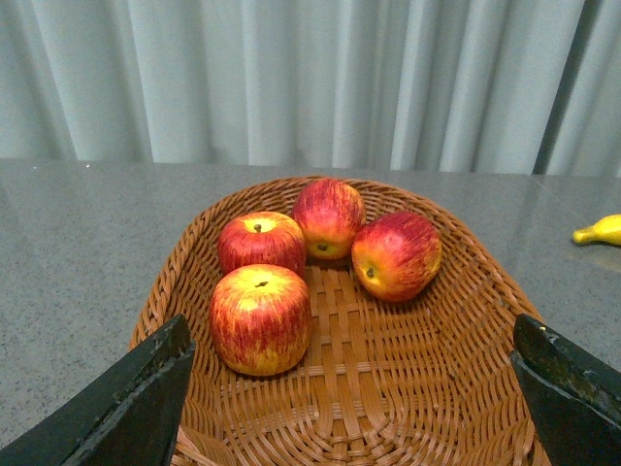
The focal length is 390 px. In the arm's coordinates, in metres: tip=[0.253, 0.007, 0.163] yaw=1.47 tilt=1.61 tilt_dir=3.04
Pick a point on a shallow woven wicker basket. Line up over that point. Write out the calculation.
Shallow woven wicker basket: at (406, 383)
Going straight down, the gripper lands: below the image
Offset right in the image ~ 0.057 m
Offset up in the image ~ 0.101 m
Image right, in the arm's axes = (cos(yaw), sin(yaw)) = (cos(1.47), sin(1.47)) = (0.101, 0.995)
Image up, in the arm's axes = (-sin(yaw), cos(yaw)) = (-0.995, 0.101)
Move = offset right * image right + offset up * image up = 0.057 * (0.101, 0.995) + 0.101 * (-0.995, 0.101) = (-0.095, 0.067) m
Goal = tip + move = (0.253, 0.007) + (-0.095, 0.067) = (0.158, 0.074) m
Length of the move = sqrt((-0.095)**2 + 0.067**2) = 0.116 m
Lined up to begin with (within 0.02 m)? 0.116 >= 0.02, so no
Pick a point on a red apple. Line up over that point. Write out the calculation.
Red apple: at (259, 237)
Going straight down, the gripper lands: below the image
Offset right in the image ~ -0.047 m
Offset up in the image ~ 0.183 m
Image right, in the arm's axes = (cos(yaw), sin(yaw)) = (cos(1.47), sin(1.47)) = (0.101, 0.995)
Image up, in the arm's axes = (-sin(yaw), cos(yaw)) = (-0.995, 0.101)
Move = offset right * image right + offset up * image up = -0.047 * (0.101, 0.995) + 0.183 * (-0.995, 0.101) = (-0.187, -0.028) m
Goal = tip + move = (0.253, 0.007) + (-0.187, -0.028) = (0.066, -0.021) m
Length of the move = sqrt((-0.187)**2 + (-0.028)**2) = 0.189 m
Lined up to begin with (within 0.02 m)? 0.189 >= 0.02, so no
